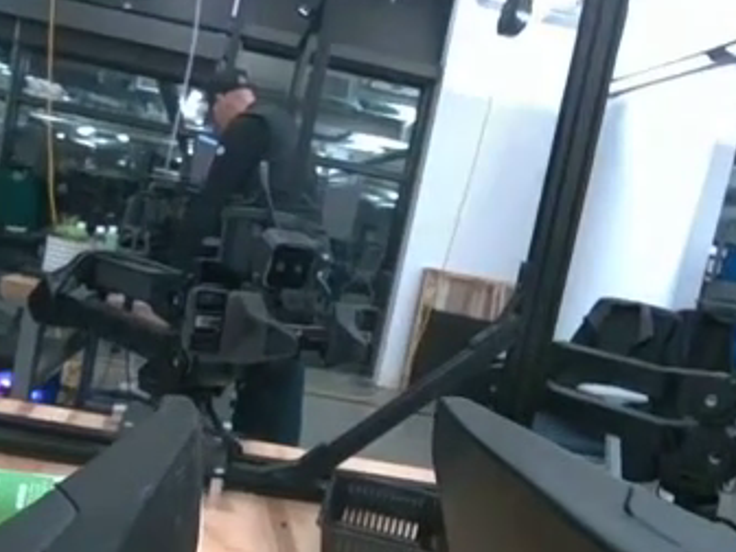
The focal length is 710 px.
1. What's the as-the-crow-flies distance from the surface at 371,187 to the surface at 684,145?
1.58 m or so.
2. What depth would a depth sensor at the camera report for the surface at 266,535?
It's about 0.64 m away.
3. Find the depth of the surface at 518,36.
Approximately 4.14 m.
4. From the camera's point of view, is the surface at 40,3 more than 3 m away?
yes
